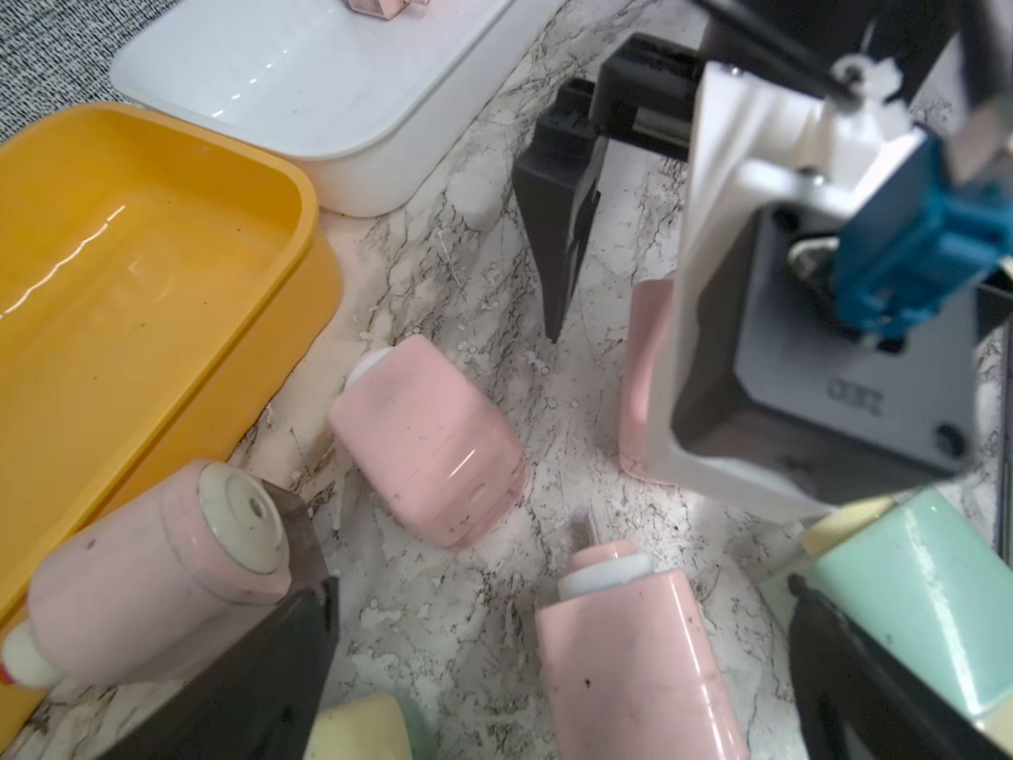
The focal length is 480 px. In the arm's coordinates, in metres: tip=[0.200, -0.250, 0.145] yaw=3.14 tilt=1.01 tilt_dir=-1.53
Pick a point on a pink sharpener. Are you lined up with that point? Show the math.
Pink sharpener: at (633, 661)
Spot straight below the gripper: (563, 622)
Gap right in the picture: about 0.020 m
Gap up in the picture: about -0.009 m
Picture right, in the arm's axes = (cos(yaw), sin(yaw)) = (cos(3.14), sin(3.14)) = (-1.000, 0.002)
Picture up, in the arm's axes = (-sin(yaw), cos(yaw)) = (-0.002, -1.000)
Move = gap right * picture right + gap up * picture up = 0.020 * (-1.000, 0.002) + (-0.009) * (-0.002, -1.000) = (-0.020, 0.009) m
Goal = tip + move = (0.200, -0.250) + (-0.020, 0.009) = (0.180, -0.241) m
Distance to move = sqrt((-0.020)^2 + 0.009^2) = 0.022 m
Lined up (within 0.02 m)? 0.022 >= 0.02, so no
